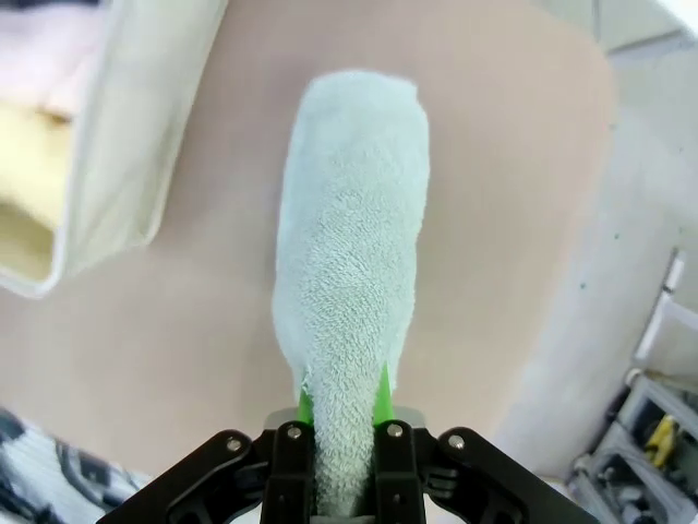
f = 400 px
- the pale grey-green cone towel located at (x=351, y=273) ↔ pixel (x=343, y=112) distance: 8 cm
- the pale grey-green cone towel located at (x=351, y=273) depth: 13 cm
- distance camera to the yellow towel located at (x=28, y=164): 21 cm
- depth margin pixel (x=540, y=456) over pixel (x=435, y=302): 121 cm
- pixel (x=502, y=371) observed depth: 37 cm
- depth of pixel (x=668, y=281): 135 cm
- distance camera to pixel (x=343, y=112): 17 cm
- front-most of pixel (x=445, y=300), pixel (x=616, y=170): Pixel (x=445, y=300)
